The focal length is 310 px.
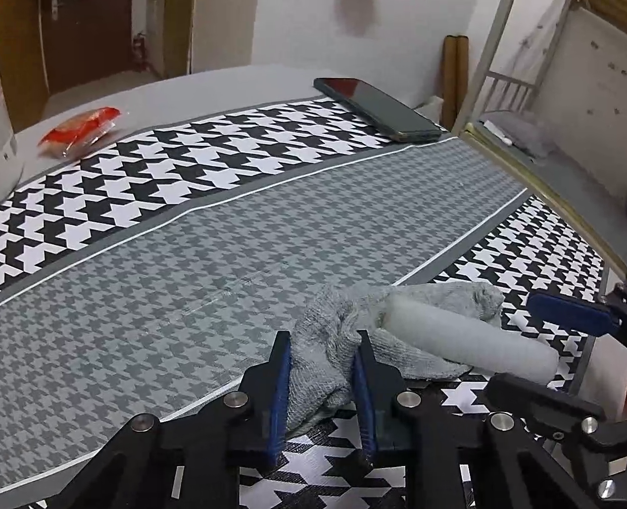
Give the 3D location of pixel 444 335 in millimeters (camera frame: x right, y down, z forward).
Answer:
(59, 37, 129)

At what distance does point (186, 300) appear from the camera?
140 millimetres

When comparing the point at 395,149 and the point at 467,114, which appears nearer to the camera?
the point at 395,149

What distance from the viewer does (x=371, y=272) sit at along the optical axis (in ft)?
0.553

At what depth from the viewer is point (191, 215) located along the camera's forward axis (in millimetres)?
177

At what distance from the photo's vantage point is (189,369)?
0.118m

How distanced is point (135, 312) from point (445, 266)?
0.580 feet

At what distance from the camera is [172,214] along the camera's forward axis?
6.91 inches

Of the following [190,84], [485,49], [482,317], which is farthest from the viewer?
[485,49]

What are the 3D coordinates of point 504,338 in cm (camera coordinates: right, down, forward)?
(9.4, 4.1, 12.8)

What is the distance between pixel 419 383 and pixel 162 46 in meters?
2.874

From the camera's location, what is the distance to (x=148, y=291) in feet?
0.457

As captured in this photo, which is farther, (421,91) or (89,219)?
(421,91)

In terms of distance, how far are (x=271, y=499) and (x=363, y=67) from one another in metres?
1.724

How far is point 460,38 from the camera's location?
62.19 inches

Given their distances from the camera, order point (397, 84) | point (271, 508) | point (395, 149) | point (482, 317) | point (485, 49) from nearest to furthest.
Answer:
point (271, 508) < point (482, 317) < point (395, 149) < point (485, 49) < point (397, 84)

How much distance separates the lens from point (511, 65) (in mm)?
1471

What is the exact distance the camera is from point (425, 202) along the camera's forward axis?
0.730 feet

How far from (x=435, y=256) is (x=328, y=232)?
0.070 m

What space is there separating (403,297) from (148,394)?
0.119 metres

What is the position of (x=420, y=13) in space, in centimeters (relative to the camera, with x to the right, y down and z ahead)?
(59.4, -137.4, 129.9)

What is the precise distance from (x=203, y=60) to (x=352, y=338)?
6.058ft

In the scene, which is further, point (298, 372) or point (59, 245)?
point (59, 245)
